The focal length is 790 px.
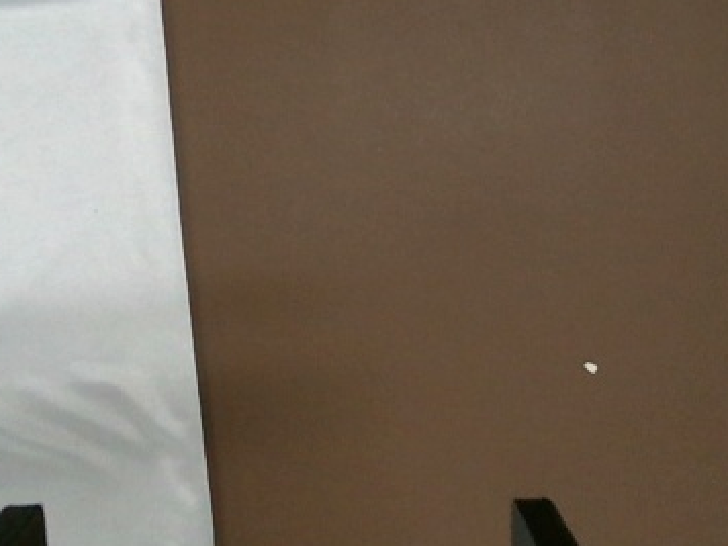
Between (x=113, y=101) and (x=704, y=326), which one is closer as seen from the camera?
(x=113, y=101)

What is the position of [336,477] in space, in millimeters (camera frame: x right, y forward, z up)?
(-22, 623, -158)

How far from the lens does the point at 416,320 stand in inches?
24.09

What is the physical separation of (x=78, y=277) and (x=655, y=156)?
44.8cm

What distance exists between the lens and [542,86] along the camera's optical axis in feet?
1.955

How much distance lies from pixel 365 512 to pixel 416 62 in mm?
348

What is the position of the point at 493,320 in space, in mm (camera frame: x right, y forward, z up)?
(99, 615, -35)

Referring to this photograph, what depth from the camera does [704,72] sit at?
600 mm

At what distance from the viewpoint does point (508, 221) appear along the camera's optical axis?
607mm

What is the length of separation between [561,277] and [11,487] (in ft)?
1.490

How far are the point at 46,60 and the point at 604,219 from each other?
43.9cm

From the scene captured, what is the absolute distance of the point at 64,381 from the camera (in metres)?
0.602

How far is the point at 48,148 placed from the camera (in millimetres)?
581

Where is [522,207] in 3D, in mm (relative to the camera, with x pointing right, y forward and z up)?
(120, 606, 50)

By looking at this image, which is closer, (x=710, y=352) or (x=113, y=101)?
(x=113, y=101)

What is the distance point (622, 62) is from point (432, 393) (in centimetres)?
29.1

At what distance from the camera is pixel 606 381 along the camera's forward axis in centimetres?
62.5

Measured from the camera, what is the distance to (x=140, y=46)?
0.575 meters

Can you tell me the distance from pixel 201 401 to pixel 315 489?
0.368 feet

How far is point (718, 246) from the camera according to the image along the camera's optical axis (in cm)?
61.7
